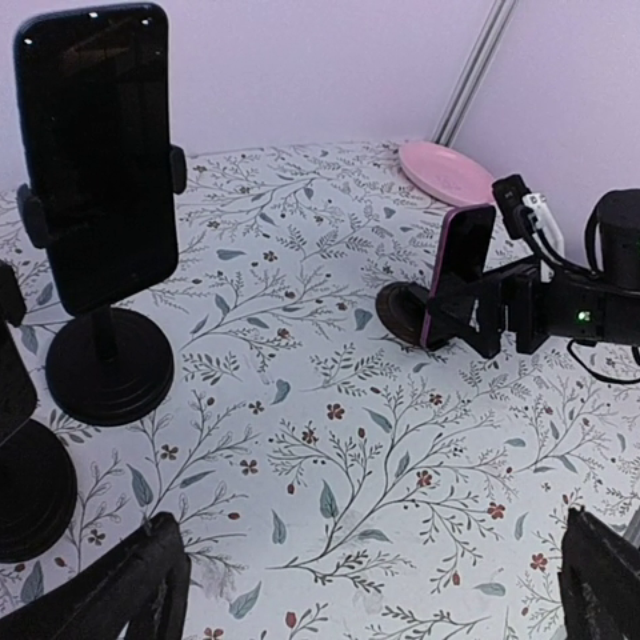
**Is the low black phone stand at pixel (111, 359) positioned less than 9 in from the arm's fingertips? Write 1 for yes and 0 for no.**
0

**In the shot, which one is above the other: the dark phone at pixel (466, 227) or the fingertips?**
the dark phone at pixel (466, 227)

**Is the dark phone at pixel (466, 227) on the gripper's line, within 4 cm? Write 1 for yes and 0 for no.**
0

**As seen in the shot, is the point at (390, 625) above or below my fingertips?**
below

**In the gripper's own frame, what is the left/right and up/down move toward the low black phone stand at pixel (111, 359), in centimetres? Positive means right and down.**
[-20.9, 8.4]

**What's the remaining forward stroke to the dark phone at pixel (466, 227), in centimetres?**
33.0

